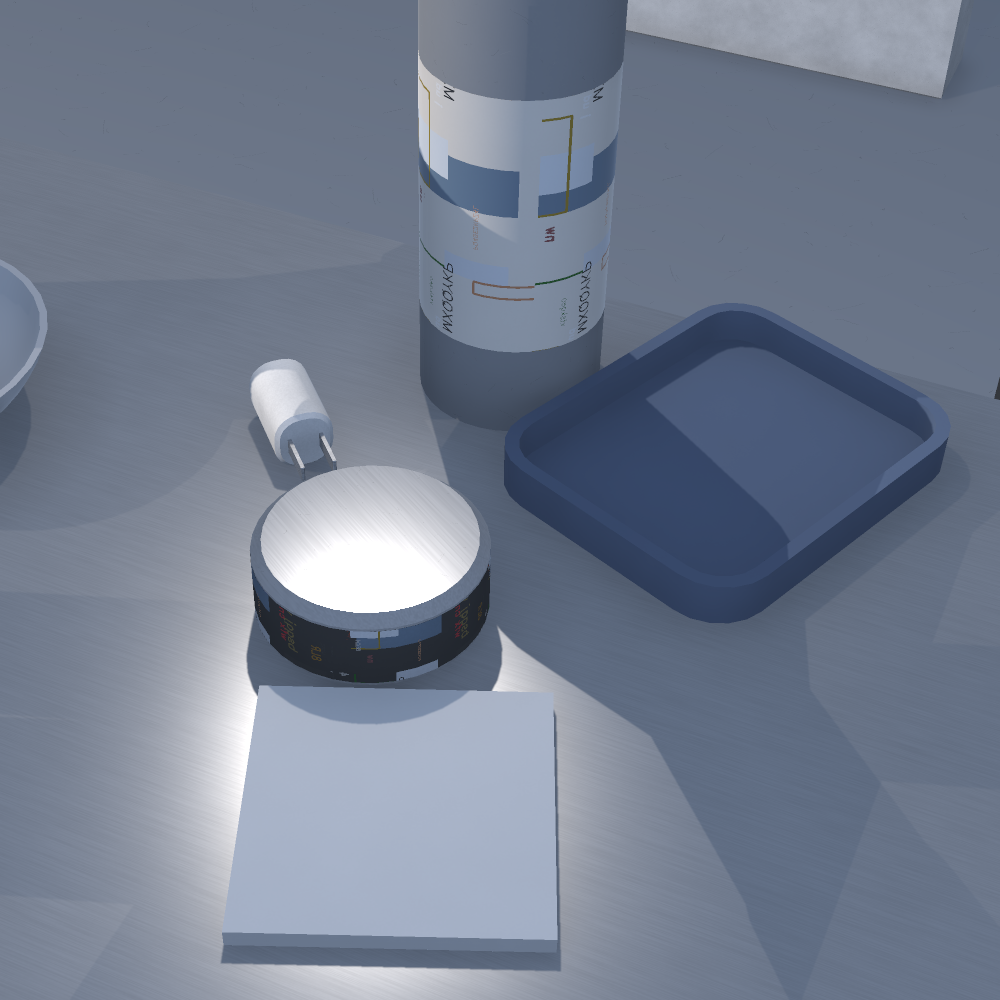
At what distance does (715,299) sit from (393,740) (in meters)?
1.535

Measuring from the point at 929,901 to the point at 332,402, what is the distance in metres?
0.320

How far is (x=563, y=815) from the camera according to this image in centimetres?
58.2

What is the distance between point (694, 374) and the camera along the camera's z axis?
75.8 cm

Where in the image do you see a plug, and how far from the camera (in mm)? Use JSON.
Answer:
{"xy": [292, 414], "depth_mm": 695}

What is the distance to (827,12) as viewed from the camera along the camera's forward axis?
2.433m

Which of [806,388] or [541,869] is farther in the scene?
[806,388]

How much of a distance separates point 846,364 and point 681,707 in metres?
0.196

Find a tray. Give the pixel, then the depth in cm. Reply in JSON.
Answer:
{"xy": [725, 459], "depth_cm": 71.6}

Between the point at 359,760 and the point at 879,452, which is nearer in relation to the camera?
the point at 359,760

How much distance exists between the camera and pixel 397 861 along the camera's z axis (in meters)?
0.558

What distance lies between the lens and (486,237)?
67.2cm

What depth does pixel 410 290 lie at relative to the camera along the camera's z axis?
0.805 m

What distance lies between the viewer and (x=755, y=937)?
0.548 m

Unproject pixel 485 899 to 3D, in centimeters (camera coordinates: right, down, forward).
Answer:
(-0.4, 12.2, 54.8)

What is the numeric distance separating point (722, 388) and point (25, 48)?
1.985 meters

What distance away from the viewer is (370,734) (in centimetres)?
59.7

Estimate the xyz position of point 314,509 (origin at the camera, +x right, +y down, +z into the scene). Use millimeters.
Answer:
(-66, 3, 639)

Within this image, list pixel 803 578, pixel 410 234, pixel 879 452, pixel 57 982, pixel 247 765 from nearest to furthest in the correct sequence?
1. pixel 57 982
2. pixel 247 765
3. pixel 803 578
4. pixel 879 452
5. pixel 410 234
